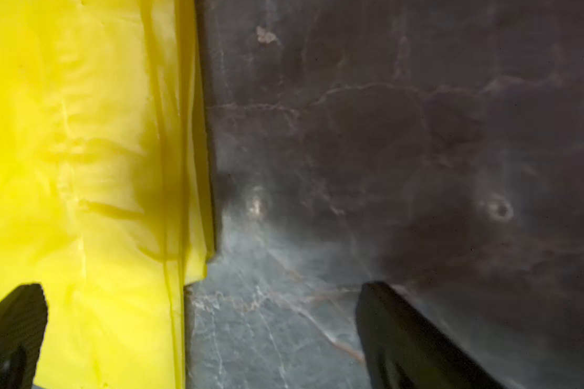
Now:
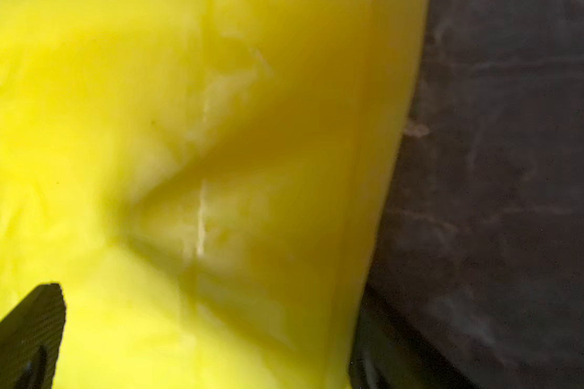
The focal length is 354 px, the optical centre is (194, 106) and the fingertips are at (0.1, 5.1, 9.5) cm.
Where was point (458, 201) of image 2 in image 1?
[298, 90]
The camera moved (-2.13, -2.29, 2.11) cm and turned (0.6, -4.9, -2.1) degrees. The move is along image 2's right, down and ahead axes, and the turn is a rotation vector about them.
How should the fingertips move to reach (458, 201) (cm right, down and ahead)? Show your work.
In image 1: (298, 90)
Lens distortion: small
Corrected for the turn = (298, 90) rotated by (-0.6, 4.9, 2.1) degrees = (332, 98)
Parallax in x = 332 - 458 = -126 px
Pixels from centre = 332 - 194 = 138 px
Depth = (focal length * move right - pixels from centre * move ahead) / parallax = (354 * (-2.13) - 138 * 2.11) / (-126) = (-754.02 - 291.18) / (-126) = -1045.2 / (-126) = 8.3 cm
Right of the camera = (x - centre x) * depth / focal length = (458 - 194) * 8.3 / 354 = 6.2 cm
Down from the camera = (y - centre y) * depth / focal length = (201 - 106) * 8.3 / 354 = 2.2 cm
Offset = (right, down, depth) - fingertips = (6.2, 2.2, 8.3) - (0.1, 5.1, 9.5) = (6.1, -2.9, -1.2) cm
Would the fingertips close on that exact spot? no
